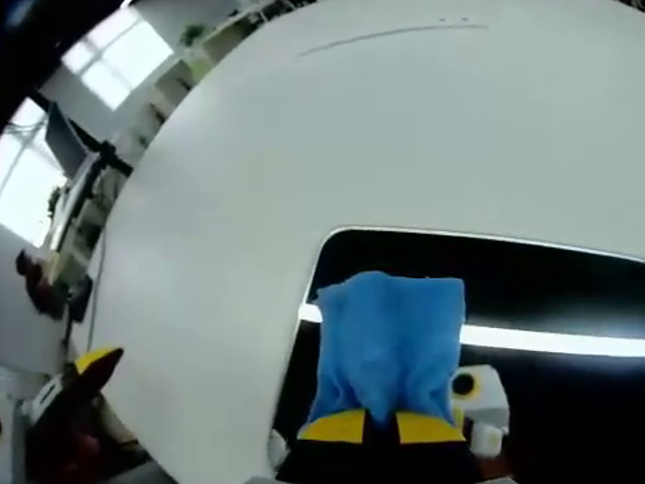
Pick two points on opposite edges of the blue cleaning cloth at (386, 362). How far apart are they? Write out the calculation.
Actual size ≈ 6.1 cm
Edge pixels: (382, 423), (393, 276)
Apparent size = √((393 − 382)² + (423 − 276)²) = 147 px
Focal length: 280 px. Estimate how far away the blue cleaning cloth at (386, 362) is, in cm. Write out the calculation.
Depth = focal length × actual size ÷ apparent size = 280 × 6.1 ÷ 147 = 11.6 cm
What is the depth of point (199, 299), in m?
0.212
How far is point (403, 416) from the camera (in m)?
0.099
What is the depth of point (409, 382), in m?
0.107
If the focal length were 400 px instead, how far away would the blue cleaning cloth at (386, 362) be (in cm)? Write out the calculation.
Depth = focal length × actual size ÷ apparent size = 400 × 6.1 ÷ 147 = 16.6 cm
